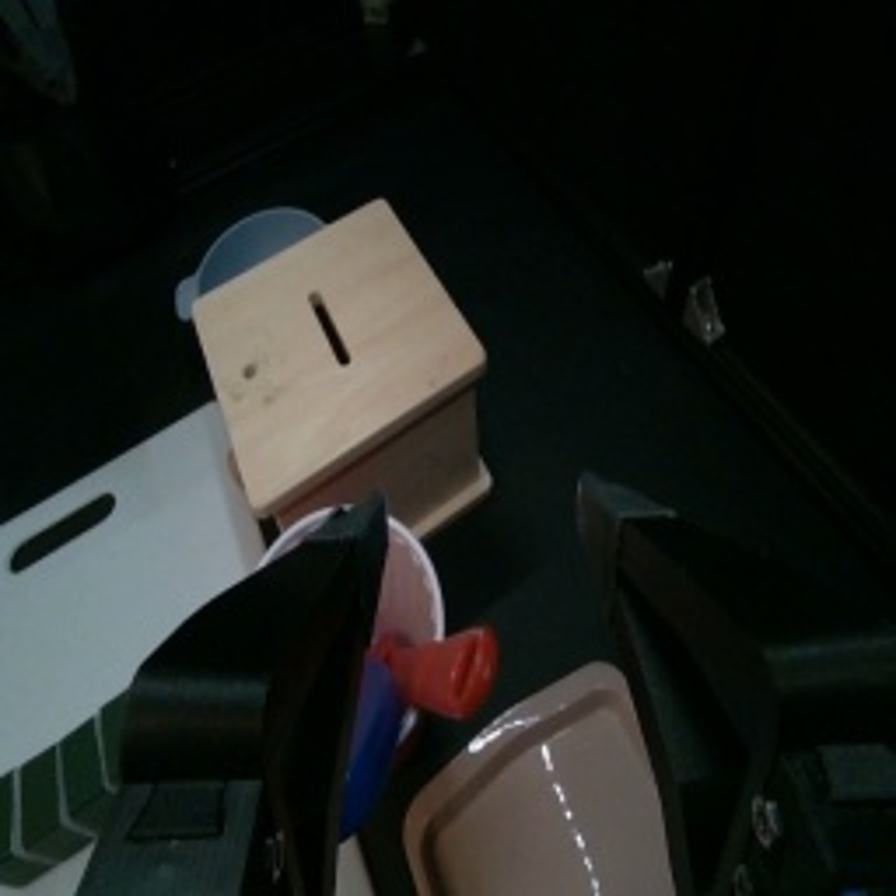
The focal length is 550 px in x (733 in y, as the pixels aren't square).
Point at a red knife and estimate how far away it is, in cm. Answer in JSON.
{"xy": [439, 670], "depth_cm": 20.6}
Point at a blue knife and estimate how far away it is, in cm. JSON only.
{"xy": [376, 712], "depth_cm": 21.0}
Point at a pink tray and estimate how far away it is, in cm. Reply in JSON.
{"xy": [561, 810], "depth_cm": 31.1}
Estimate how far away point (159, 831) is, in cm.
6.7
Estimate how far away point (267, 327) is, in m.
0.345
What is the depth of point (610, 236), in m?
0.504
